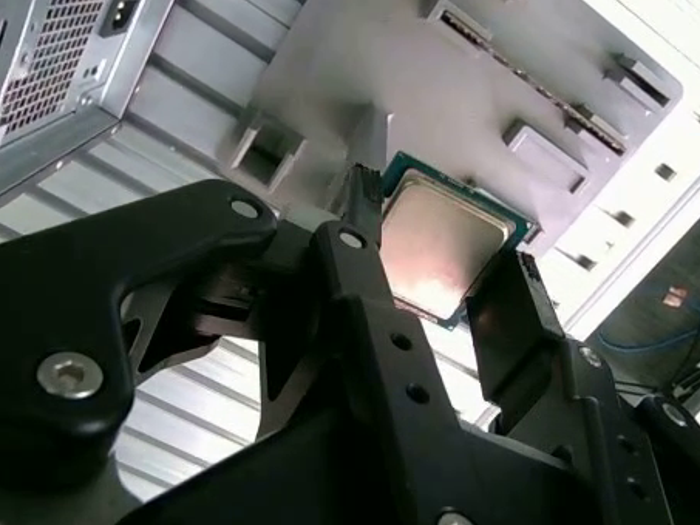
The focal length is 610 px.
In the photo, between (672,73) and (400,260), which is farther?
(672,73)

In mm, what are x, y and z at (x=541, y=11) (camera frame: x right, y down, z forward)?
(110, -145, 348)

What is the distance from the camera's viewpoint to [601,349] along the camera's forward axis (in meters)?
1.460

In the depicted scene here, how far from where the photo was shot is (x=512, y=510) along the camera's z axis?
7.5cm

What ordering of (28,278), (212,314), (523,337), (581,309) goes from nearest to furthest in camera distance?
(28,278) → (212,314) → (523,337) → (581,309)

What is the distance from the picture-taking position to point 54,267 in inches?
3.12

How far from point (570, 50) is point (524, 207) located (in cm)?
10.1

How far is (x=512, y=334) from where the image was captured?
0.138 m

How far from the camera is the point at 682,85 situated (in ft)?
1.187

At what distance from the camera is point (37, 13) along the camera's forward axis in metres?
0.211

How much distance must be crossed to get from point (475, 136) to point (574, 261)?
12.1cm

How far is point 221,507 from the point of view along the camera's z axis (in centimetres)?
6.2

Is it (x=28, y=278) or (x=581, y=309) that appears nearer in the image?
(x=28, y=278)

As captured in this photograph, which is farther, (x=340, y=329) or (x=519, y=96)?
(x=519, y=96)

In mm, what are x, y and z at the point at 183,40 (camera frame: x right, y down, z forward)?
(-99, -132, 374)

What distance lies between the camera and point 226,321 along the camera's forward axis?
0.377ft

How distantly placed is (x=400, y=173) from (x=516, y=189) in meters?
0.272

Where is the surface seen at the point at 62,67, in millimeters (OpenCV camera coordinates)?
(-135, -92, 299)

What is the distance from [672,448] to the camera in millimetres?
103

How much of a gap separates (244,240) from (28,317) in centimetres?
3.8

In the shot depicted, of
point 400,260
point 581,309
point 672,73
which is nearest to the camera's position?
point 400,260

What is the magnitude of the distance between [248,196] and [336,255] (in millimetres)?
22
